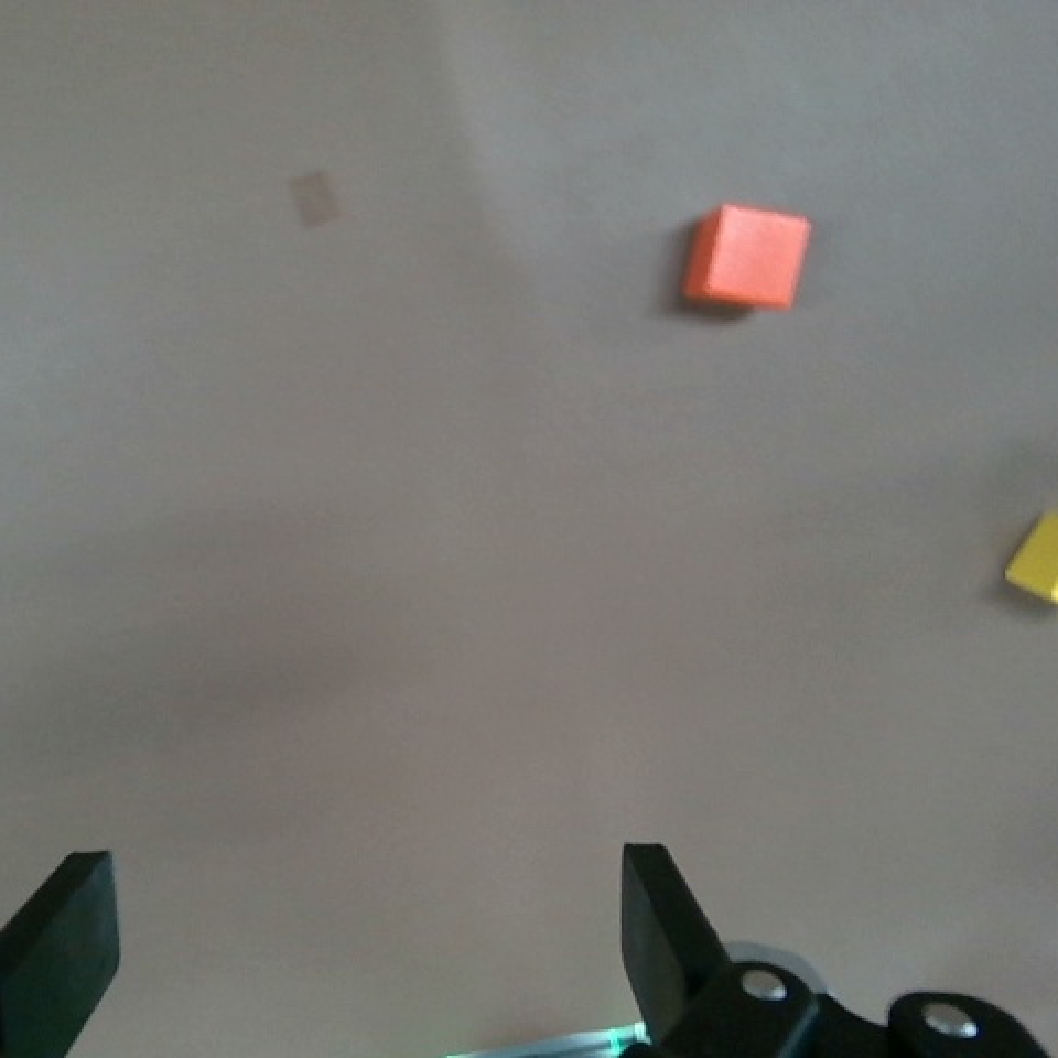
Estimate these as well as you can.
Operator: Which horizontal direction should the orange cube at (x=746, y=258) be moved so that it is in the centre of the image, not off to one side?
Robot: left
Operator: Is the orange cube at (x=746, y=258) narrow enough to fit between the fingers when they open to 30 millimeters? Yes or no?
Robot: no
